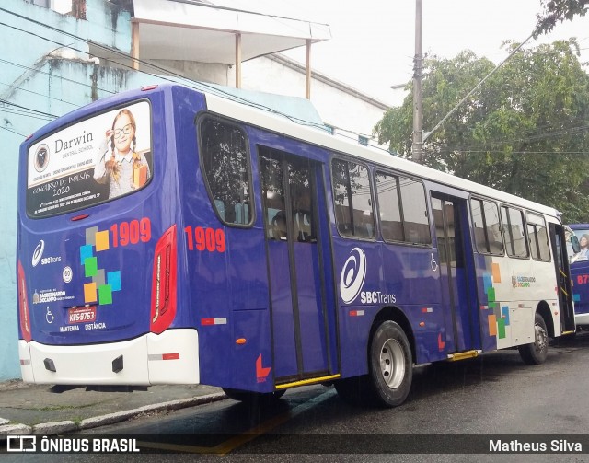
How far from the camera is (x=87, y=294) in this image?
588 cm

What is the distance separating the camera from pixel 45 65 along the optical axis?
11992 millimetres

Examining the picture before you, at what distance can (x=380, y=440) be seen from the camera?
6.03 meters

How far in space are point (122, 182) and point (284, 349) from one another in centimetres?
212

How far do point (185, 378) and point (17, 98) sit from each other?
8347 mm

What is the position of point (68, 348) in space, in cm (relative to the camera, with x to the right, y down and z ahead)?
(-206, 106, 596)

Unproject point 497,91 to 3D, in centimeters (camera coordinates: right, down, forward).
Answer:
(584, -402, 1883)

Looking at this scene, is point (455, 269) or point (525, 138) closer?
point (455, 269)

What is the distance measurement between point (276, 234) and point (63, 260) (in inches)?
79.0

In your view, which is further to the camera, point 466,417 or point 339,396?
point 339,396

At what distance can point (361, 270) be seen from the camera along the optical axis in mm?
7363

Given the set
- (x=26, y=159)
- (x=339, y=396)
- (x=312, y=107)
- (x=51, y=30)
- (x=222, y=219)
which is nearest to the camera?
(x=222, y=219)

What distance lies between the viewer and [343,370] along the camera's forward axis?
6.80 m

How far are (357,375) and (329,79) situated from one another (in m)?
17.4

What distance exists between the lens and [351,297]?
711 centimetres

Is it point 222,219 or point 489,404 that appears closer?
point 222,219

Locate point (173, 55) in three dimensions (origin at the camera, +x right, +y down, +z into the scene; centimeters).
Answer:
(-323, -469, 1748)

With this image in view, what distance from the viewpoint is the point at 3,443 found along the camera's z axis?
6.84 m

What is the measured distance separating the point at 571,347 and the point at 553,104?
685 cm

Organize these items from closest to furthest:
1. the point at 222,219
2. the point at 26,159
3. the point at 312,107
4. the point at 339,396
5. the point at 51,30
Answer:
the point at 222,219 < the point at 26,159 < the point at 339,396 < the point at 51,30 < the point at 312,107

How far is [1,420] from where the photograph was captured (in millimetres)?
7484

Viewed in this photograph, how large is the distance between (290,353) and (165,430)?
193cm

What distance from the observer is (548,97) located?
1781cm
